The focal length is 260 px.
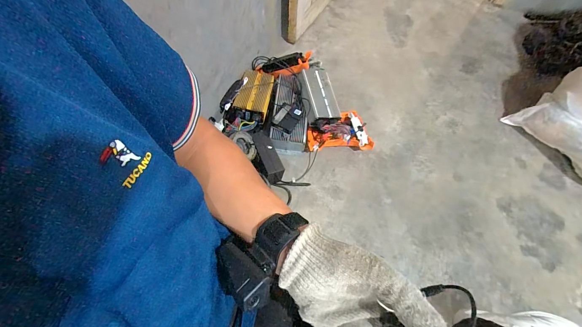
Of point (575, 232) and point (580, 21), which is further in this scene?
point (580, 21)

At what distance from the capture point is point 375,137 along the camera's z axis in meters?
1.09

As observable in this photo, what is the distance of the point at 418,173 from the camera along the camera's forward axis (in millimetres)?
1029

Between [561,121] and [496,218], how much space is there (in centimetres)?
41.0

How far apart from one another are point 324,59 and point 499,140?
2.689ft

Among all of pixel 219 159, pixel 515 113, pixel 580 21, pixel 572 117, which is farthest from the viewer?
pixel 580 21

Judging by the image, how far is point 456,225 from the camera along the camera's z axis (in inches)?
37.29

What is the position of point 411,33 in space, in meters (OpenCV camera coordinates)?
(0.602, -0.652, 1.320)

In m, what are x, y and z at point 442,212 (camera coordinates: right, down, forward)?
(0.558, 0.181, 0.972)

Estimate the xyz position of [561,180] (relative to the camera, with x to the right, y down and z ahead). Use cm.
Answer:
(103.9, 6.7, 101.3)

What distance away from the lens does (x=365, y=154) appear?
1054 millimetres

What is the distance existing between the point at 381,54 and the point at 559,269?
3.521ft

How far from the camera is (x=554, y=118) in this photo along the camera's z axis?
0.95 m

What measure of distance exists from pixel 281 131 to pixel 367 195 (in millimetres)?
401

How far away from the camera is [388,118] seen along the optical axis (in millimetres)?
1142

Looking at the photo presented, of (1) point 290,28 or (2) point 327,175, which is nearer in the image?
(2) point 327,175

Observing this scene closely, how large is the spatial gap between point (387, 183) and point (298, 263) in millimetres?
839

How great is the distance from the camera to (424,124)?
3.678 ft

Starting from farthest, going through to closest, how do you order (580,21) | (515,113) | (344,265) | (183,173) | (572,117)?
(580,21) > (515,113) > (572,117) > (183,173) > (344,265)

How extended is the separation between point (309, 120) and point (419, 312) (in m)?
0.85

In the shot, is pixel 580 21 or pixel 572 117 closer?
pixel 572 117

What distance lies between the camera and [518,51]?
129.7cm

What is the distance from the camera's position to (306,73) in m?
1.05
